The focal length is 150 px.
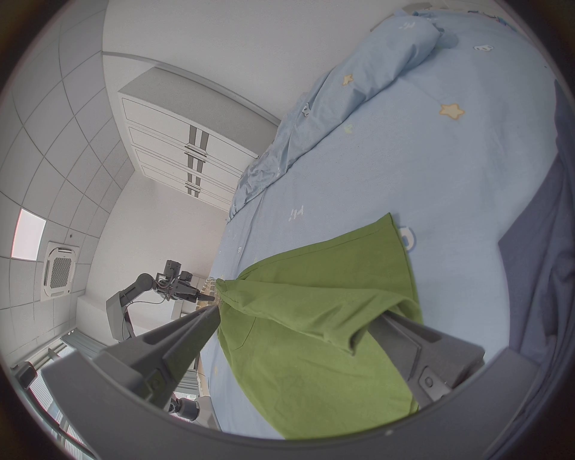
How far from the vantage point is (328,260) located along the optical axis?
21.6 cm

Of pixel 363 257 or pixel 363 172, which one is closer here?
pixel 363 257

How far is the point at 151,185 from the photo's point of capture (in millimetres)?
2285

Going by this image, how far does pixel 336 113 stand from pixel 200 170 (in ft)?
5.726

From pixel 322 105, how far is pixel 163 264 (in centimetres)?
343.8

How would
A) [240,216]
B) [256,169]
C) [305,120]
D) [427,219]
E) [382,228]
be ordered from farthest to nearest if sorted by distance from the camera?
[240,216]
[256,169]
[305,120]
[382,228]
[427,219]

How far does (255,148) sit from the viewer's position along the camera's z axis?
4.094ft

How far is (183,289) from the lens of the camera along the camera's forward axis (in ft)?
1.412

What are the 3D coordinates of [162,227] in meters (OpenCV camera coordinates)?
(-2.340, -0.065, 2.442)

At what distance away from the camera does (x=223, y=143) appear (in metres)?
1.177

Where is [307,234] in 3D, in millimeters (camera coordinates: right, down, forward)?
(39, 7, 290)

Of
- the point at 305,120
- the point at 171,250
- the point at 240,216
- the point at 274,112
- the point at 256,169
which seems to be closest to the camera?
the point at 305,120

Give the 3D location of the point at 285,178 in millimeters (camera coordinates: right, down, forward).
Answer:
(-5, -178, 518)

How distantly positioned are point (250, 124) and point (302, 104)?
3.499 ft

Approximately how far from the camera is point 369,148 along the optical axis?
229 millimetres

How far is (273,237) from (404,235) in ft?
1.039

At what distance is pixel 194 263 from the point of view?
9.122ft

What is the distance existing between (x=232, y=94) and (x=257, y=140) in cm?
57.5

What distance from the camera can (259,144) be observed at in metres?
1.278

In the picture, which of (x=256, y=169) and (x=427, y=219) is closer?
(x=427, y=219)

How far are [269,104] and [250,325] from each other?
1.697 m

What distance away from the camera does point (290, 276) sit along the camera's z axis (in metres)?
0.276

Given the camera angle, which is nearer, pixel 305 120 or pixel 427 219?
pixel 427 219
